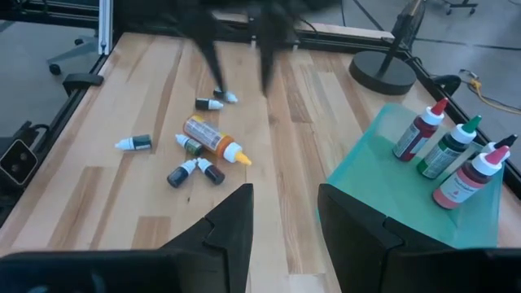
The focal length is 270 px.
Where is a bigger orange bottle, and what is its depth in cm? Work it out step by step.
Position in the image: (217, 142)
Endpoints: (186, 121), (251, 164)
Apparent size = √((251 − 186)² + (164 − 121)²) = 78 px
Actual size ≈ 11.8 cm
Distance = focal length × actual size ÷ apparent size = 270 × 11.8 ÷ 78 = 40.8 cm
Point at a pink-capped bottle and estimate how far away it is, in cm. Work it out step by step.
Position in the image: (467, 180)
Endpoints: (439, 204), (505, 146)
Apparent size = √((505 − 439)² + (204 − 146)²) = 88 px
Actual size ≈ 11.2 cm
Distance = focal length × actual size ÷ apparent size = 270 × 11.2 ÷ 88 = 34.4 cm
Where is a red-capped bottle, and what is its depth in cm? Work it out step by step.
Position in the image: (422, 129)
Endpoints: (397, 157), (447, 99)
Apparent size = √((447 − 397)² + (157 − 99)²) = 77 px
Actual size ≈ 11.7 cm
Distance = focal length × actual size ÷ apparent size = 270 × 11.7 ÷ 77 = 41.0 cm
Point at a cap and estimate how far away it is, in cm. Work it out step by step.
Position in the image: (487, 165)
Endpoints: (489, 153), (495, 172)
Apparent size = √((495 − 489)² + (172 − 153)²) = 20 px
Actual size ≈ 2.5 cm
Distance = focal length × actual size ÷ apparent size = 270 × 2.5 ÷ 20 = 33.8 cm
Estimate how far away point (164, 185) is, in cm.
35.6
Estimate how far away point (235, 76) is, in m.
0.558
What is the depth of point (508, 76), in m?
2.782
